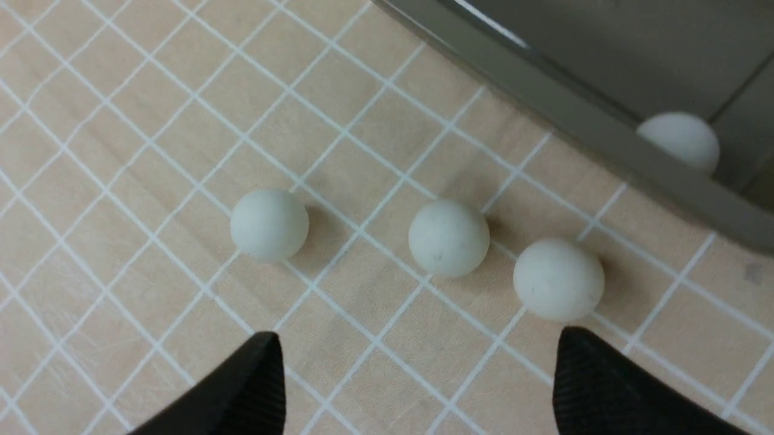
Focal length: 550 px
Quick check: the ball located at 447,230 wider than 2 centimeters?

Yep

